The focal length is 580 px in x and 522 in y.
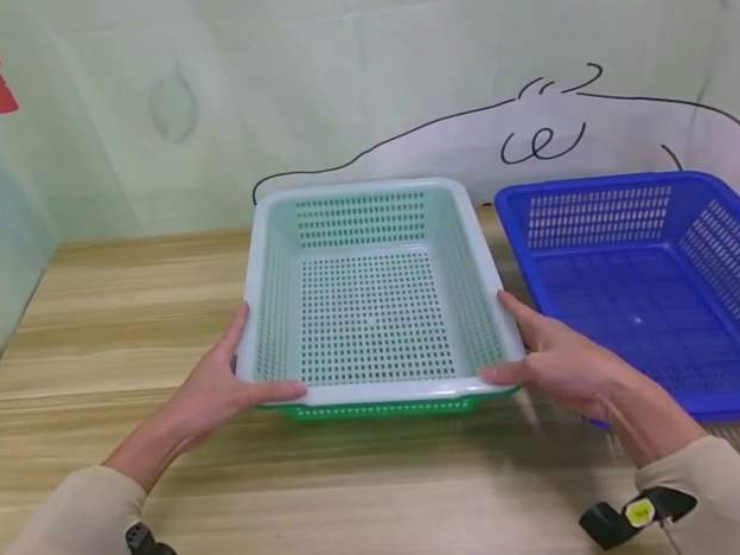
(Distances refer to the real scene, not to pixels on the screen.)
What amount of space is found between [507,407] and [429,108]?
1.347ft

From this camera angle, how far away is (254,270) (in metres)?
0.643

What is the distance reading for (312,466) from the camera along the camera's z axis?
59.3 cm

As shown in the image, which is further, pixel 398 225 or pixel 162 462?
pixel 398 225

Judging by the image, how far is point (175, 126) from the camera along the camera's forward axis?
722 mm

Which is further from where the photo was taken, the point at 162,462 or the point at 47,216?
the point at 47,216

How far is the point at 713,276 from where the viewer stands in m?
0.734

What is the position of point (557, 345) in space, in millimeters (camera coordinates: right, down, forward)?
(148, 60, 495)

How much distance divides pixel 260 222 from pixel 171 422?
1.043ft

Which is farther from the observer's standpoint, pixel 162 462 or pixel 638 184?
pixel 638 184

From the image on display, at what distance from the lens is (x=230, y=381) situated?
1.678ft

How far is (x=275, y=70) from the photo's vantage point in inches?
26.79

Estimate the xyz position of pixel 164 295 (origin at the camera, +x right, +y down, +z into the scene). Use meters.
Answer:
(-0.281, 0.028, 0.769)

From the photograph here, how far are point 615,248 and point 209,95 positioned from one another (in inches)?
22.46

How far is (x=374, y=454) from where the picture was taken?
1.979 feet

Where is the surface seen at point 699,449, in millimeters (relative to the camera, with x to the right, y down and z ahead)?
(219, 127, 432)

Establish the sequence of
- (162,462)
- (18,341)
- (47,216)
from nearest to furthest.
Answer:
(162,462), (18,341), (47,216)

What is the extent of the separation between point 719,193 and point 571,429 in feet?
1.185

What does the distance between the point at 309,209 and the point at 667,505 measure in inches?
19.81

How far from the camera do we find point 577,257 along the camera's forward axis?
0.793 m

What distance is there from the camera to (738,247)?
702mm

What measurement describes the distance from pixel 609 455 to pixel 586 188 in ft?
1.132

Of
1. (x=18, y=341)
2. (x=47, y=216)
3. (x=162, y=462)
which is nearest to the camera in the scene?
(x=162, y=462)
